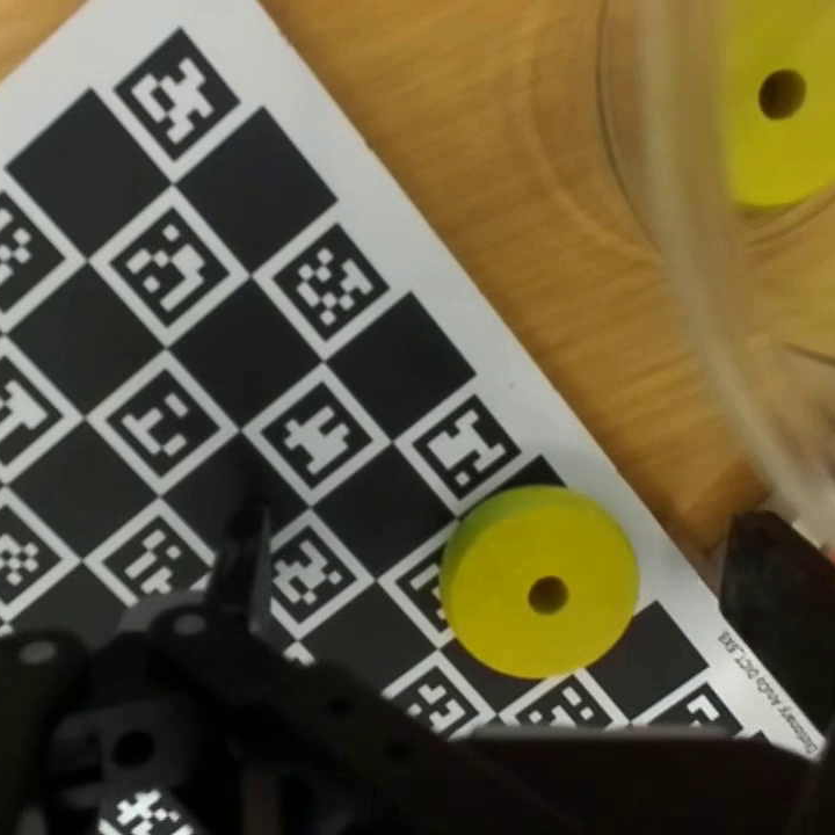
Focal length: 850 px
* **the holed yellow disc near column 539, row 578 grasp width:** 3.6 cm.
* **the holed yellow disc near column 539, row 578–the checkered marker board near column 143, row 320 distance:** 8.7 cm.
